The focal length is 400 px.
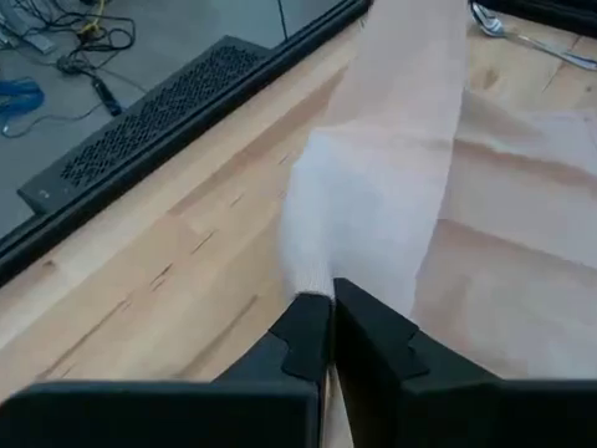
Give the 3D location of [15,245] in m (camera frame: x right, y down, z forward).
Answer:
(-0.254, 0.019, 0.353)

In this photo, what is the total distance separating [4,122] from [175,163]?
1.80m

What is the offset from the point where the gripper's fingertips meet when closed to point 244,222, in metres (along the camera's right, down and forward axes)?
(-0.059, -0.022, 0.266)

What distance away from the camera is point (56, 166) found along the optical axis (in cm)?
73.8

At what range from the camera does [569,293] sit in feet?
1.06

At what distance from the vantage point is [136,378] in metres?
0.29

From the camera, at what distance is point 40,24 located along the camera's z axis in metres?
2.20

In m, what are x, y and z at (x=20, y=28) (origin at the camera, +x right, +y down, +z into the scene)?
(-1.496, -1.055, 2.130)

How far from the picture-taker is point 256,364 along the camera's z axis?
0.06m

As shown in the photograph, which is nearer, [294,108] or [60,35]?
[294,108]

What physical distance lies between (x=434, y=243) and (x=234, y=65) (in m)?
0.71

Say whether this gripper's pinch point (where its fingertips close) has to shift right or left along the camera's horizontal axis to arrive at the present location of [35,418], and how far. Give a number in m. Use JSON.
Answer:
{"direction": "left", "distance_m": 0.031}

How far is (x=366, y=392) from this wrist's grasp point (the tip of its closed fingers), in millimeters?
39

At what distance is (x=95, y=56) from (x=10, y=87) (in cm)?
41.8

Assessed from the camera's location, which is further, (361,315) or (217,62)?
(217,62)

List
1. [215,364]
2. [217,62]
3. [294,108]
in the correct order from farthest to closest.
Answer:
[217,62] > [294,108] > [215,364]

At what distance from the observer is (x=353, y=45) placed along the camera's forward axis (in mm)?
545

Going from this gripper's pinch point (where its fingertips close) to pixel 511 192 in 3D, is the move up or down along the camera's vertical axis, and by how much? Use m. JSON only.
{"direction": "up", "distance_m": 0.050}

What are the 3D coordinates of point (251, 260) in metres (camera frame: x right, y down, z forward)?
(-0.041, 0.032, 0.351)

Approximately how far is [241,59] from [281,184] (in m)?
0.63

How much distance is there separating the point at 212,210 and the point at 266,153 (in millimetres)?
90

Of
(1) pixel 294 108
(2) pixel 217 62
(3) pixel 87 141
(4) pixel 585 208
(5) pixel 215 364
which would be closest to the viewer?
(5) pixel 215 364

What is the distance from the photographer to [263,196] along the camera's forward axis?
0.39 metres

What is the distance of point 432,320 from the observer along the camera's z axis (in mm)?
313

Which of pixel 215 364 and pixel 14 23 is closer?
pixel 215 364

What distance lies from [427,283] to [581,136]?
0.26 m

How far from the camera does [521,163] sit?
40.8cm
